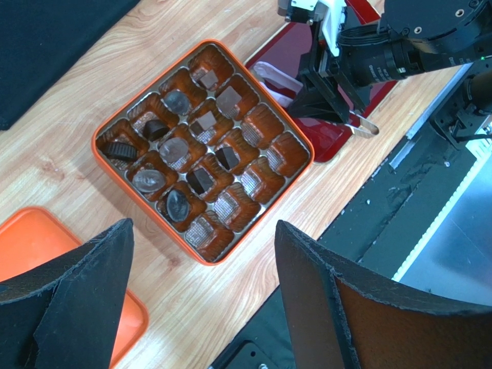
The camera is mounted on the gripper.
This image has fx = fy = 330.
Hit the orange lid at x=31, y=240 from its right side, as seen in the image: would it move toward the picture's middle?
no
Which way should the camera turn, right or left, for the orange lid to leave the frame before whatever is at the centre of the current view does?
right
